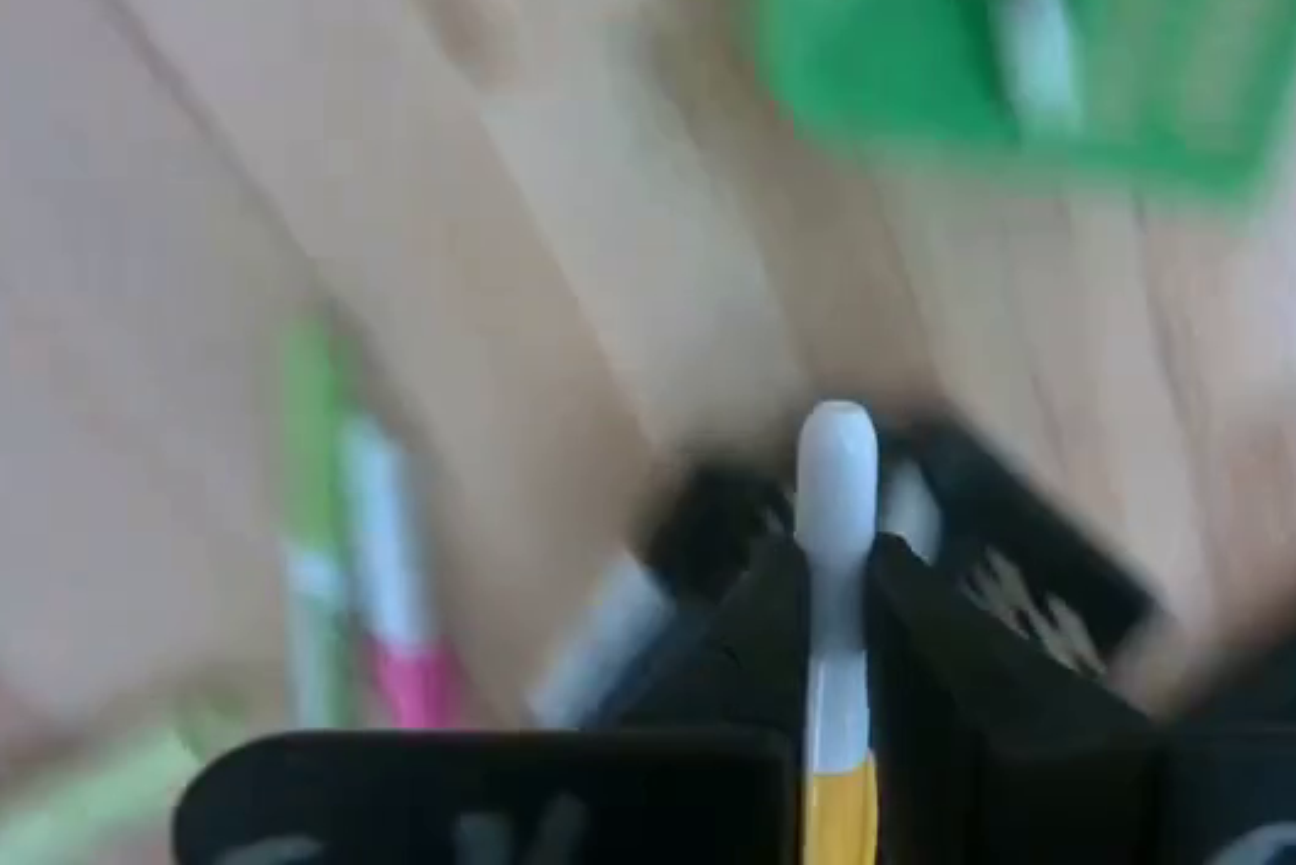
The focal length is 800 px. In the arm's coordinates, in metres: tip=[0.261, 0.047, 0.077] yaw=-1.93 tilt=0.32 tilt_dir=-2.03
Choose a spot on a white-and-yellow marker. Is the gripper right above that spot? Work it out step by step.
White-and-yellow marker: pixel (834, 483)
Where the gripper would land: (681, 361)
Error right in the image ≈ -0.005 m, after correcting for the viewing angle (in raw pixels, the point is right of the landing spot)
Error up in the image ≈ 0.015 m, after correcting for the viewing angle (in raw pixels, the point is below the landing spot)
Image right, in the arm's axes = (cos(yaw), sin(yaw)) = (cos(-1.93), sin(-1.93)) = (-0.352, -0.936)
Image up, in the arm's axes = (-sin(yaw), cos(yaw)) = (0.936, -0.352)
Move = error right × image right + error up × image up = -0.005 × (-0.352, -0.936) + 0.015 × (0.936, -0.352) = (0.016, -0.001) m
New position = tip + move = (0.261, 0.047) + (0.016, -0.001) = (0.277, 0.046) m
Distance to move = √(0.016² + (-0.001)²) = 0.016 m
Lined up (within 0.02 m)? 0.016 < 0.02, so yes
